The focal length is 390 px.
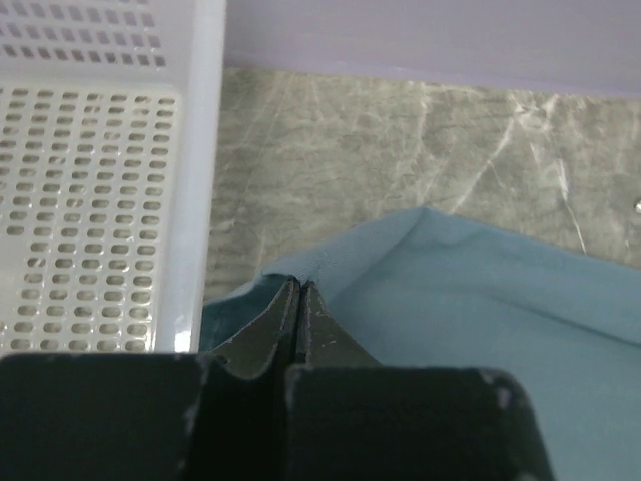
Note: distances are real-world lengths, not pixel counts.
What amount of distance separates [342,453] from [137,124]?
0.281m

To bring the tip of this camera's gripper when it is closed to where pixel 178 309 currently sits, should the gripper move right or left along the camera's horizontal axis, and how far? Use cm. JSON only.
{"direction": "left", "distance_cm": 4.3}

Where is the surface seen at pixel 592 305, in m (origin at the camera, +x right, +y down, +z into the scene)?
(0.180, 0.041, 0.256)

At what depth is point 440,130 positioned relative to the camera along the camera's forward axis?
28.6 centimetres

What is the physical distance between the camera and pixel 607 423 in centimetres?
24.2

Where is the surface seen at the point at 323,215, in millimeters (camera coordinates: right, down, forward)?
(3, -18, 262)

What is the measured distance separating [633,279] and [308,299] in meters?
0.256

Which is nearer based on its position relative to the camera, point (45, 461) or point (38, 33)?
point (45, 461)

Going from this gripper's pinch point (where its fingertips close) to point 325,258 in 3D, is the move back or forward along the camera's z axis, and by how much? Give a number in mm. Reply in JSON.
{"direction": "forward", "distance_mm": 94}

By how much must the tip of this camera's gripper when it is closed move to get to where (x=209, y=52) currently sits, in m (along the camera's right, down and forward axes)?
(-0.041, -0.099, 0.016)

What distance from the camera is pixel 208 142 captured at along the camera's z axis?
0.155 metres

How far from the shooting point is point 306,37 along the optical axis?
10.59 inches

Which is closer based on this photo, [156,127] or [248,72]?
[156,127]

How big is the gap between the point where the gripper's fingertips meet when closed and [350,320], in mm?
104

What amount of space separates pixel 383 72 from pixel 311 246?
0.144 metres

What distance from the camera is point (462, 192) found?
275 mm

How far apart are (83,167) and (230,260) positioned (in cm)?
11.2

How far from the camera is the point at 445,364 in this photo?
0.242 metres

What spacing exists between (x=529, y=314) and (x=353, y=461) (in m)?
0.265

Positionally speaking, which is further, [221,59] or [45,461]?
[221,59]

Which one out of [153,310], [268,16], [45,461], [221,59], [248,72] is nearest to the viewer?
[45,461]

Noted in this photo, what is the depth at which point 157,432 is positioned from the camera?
30mm

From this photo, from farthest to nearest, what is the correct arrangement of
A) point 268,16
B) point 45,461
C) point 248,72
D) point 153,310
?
1. point 248,72
2. point 268,16
3. point 153,310
4. point 45,461

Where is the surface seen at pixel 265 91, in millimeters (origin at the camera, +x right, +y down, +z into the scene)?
(-38, -109, 282)

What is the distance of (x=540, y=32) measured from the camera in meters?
0.256

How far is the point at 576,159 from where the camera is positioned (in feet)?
0.952
